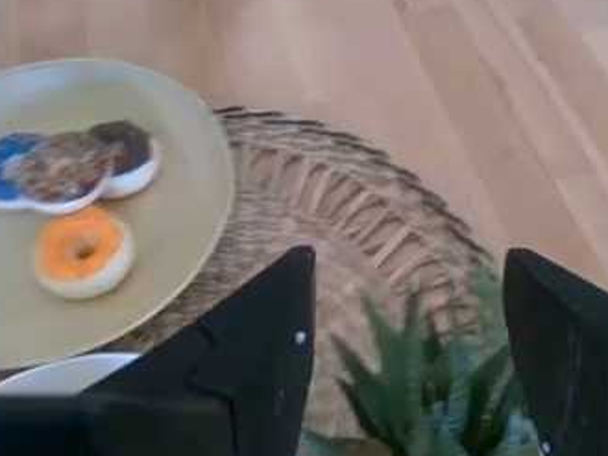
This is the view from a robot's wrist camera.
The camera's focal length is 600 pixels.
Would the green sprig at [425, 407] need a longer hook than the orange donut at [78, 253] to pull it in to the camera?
No
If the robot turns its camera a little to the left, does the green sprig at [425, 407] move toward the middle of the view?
No
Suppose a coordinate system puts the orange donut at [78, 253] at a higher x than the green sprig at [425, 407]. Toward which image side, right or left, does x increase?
Left
